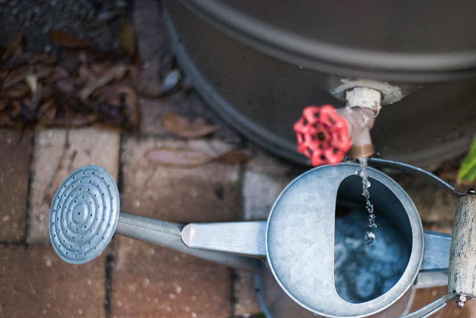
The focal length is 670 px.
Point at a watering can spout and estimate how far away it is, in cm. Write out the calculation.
Position in the image: (103, 218)
Edges: (51, 209), (264, 249)
Apparent size = sqrt((264 - 51)^2 + (249 - 209)^2) = 217 px
Physical size ≈ 20.4 cm
Depth = focal length * physical size / apparent size = 670 * 20.4 / 217 = 63.0 cm
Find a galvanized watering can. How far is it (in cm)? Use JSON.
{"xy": [308, 249], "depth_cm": 65.4}
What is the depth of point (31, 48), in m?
0.912
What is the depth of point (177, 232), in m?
0.668
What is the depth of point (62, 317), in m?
0.835
